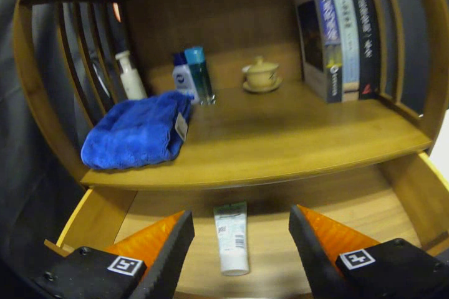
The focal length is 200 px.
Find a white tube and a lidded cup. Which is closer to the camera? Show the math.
White tube: pixel (232, 238), depth ≈ 24.7 cm
Lidded cup: pixel (261, 75), depth ≈ 42.8 cm
Compare the depths: 24.7 < 42.8
Closer: white tube
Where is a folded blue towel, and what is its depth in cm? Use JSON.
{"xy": [137, 134], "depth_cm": 27.3}
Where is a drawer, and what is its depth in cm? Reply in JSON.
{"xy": [270, 279], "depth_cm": 19.9}
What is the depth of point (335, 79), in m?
0.328
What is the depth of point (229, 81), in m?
0.544
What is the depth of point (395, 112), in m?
0.277
